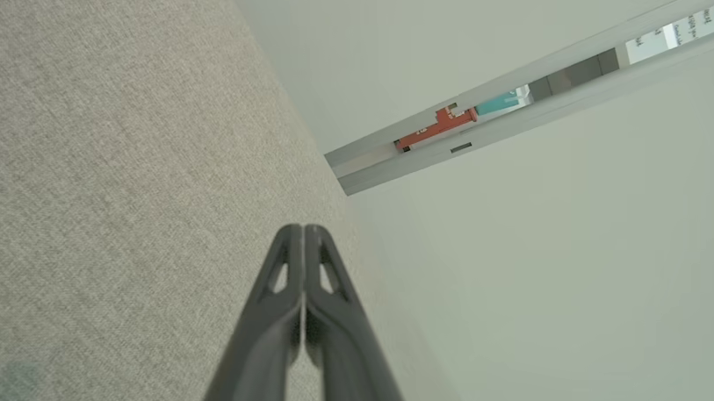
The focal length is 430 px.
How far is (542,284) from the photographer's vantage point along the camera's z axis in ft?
2.963

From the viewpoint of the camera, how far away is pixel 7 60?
0.151 meters

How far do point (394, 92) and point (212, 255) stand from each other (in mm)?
565

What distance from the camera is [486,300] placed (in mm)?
939

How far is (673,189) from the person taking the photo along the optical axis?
0.776 metres

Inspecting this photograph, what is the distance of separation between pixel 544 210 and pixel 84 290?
795 mm

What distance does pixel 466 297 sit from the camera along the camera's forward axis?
0.938m

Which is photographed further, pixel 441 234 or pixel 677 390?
pixel 677 390

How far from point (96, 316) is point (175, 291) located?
42 mm

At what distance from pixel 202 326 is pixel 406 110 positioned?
0.605 m

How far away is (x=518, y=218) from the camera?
82.7 centimetres

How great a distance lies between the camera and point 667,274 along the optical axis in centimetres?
86.6

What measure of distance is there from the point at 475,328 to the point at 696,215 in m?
0.447

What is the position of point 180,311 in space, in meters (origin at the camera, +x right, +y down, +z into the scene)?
(-0.083, 0.052, 0.190)

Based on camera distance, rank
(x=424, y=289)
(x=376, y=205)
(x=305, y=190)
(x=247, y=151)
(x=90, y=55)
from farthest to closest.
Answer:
(x=424, y=289) > (x=376, y=205) > (x=305, y=190) > (x=247, y=151) > (x=90, y=55)

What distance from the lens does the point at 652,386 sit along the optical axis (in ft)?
3.382

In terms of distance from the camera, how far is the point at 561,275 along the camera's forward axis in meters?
0.887

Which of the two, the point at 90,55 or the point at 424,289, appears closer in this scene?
the point at 90,55

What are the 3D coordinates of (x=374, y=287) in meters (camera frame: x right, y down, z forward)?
(0.018, 0.090, 0.445)

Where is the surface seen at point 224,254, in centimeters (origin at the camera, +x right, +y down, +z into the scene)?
(-7.4, 3.0, 23.2)

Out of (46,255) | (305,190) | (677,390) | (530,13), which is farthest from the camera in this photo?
(677,390)

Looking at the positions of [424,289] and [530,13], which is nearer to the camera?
[530,13]

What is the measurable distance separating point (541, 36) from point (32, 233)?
70.2 centimetres
